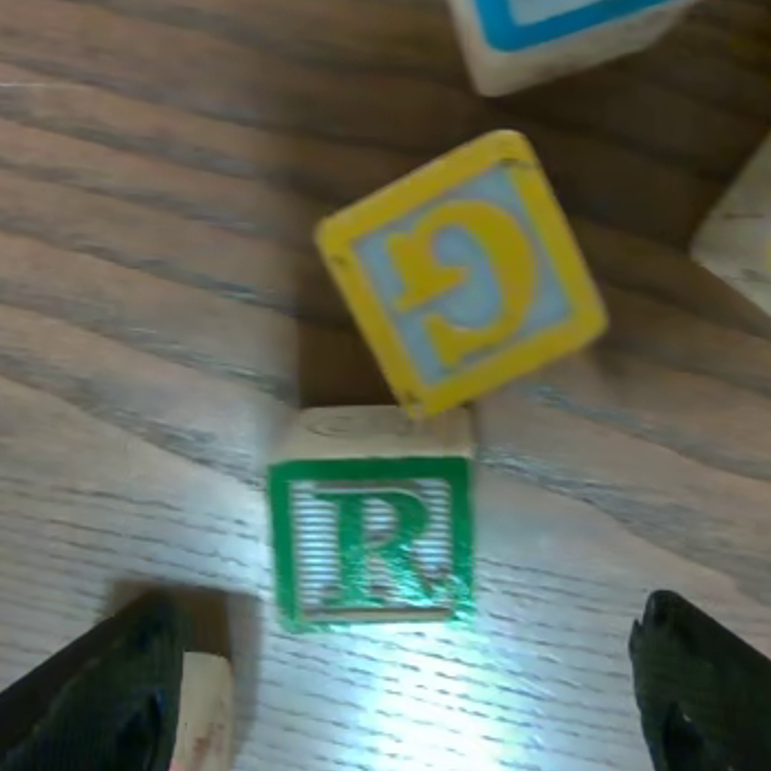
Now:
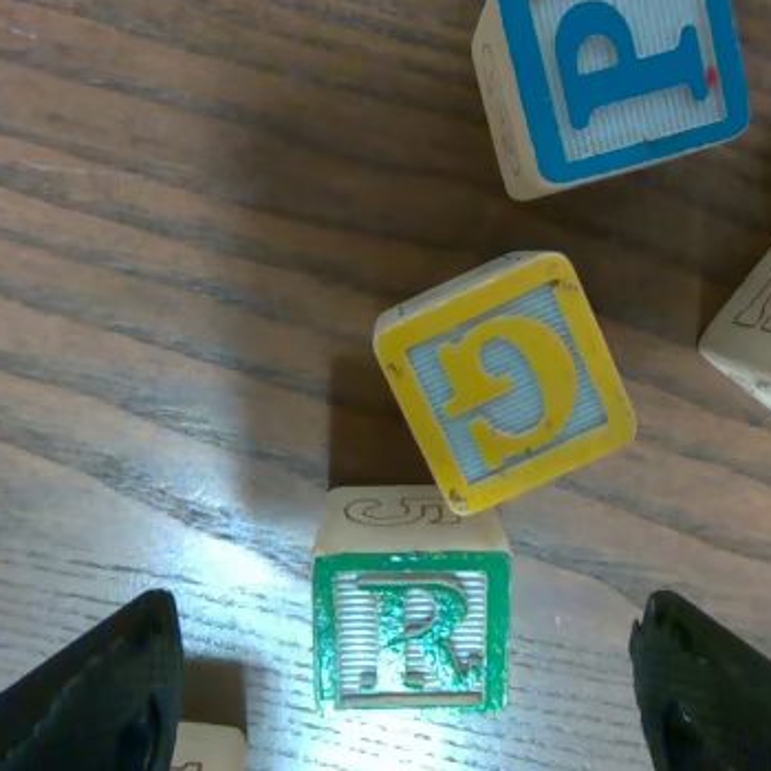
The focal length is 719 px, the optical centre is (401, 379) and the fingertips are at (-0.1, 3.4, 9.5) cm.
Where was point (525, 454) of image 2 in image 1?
[483, 351]
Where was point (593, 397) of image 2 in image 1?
[555, 287]
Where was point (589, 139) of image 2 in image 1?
[539, 0]
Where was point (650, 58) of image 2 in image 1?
out of view
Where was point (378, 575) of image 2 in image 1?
[335, 484]
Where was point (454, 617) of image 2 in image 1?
[417, 528]
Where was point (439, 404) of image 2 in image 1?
[389, 298]
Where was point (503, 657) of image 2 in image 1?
[471, 571]
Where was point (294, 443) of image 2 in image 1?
[264, 362]
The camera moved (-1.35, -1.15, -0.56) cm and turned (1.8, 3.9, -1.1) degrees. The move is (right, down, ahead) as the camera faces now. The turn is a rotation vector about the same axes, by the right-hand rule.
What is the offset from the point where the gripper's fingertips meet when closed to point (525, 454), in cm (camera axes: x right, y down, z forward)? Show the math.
Match in image 1: (483, 351)
Lens distortion: small
Without the rotation = (483, 351) rotated by (-1.8, -3.9, 1.1) degrees = (434, 375)
Disparity in x = 434 - 525 = -91 px
Pixels from centre = 434 - 401 = 33 px
Depth = (focal length · move right - pixels from centre · move ahead) / disparity = (719 · (-1.35) - 33 · (-0.56)) / (-91) = (-970.65 - (-18.48)) / (-91) = -952.17 / (-91) = 10.5 cm
Right of the camera = (x - centre x) · depth / focal length = (525 - 401) · 10.5 / 719 = 1.8 cm
Down from the camera = (y - centre y) · depth / focal length = (454 - 379) · 10.5 / 719 = 1.1 cm
From the fingertips = (right, down, depth) - fingertips = (1.8, 1.1, 10.5) - (-0.1, 3.4, 9.5) = (1.9, -2.3, 1.0) cm
Between the fingers? no
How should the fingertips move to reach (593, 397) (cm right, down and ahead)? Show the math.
Match in image 1: (555, 287)
Lens distortion: small
Without the rotation = (555, 287) rotated by (-1.8, -3.9, 1.1) degrees = (506, 313)
Disparity in x = 506 - 593 = -87 px
Pixels from centre = 506 - 401 = 105 px
Depth = (focal length · move right - pixels from centre · move ahead) / disparity = (719 · (-1.35) - 105 · (-0.56)) / (-87) = (-970.65 - (-58.8)) / (-87) = -911.85 / (-87) = 10.5 cm
Right of the camera = (x - centre x) · depth / focal length = (593 - 401) · 10.5 / 719 = 2.8 cm
Down from the camera = (y - centre y) · depth / focal length = (397 - 379) · 10.5 / 719 = 0.3 cm
From the fingertips = (right, down, depth) - fingertips = (2.8, 0.3, 10.5) - (-0.1, 3.4, 9.5) = (2.9, -3.1, 1.0) cm
Between the fingers? no
